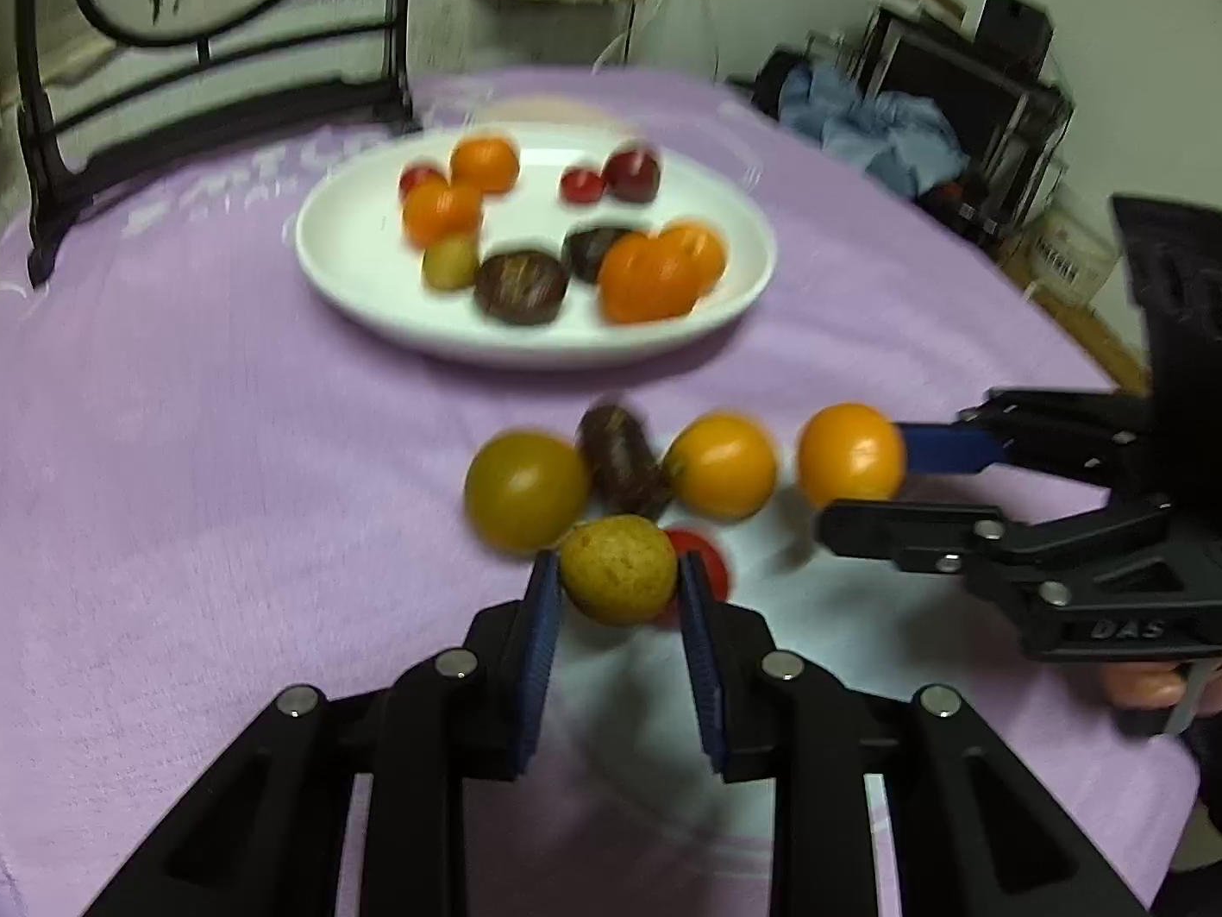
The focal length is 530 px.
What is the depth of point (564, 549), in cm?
12.6
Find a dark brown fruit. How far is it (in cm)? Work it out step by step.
Position in the image: (523, 285)
Opposite edges: (476, 277), (565, 294)
Size in the image = sqrt((565 - 476)^2 + (294 - 277)^2) = 91 px
Real size: about 3.9 cm
Distance = focal length * real size / size in the image = 530 * 3.9 / 91 = 22.7 cm
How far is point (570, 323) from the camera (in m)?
0.233
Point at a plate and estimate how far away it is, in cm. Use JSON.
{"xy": [355, 254], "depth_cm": 24.4}
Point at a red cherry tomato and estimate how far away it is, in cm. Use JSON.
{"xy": [580, 183], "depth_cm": 30.5}
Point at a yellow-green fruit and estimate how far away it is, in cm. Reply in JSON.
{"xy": [618, 568], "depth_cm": 11.4}
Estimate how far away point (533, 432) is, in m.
0.160
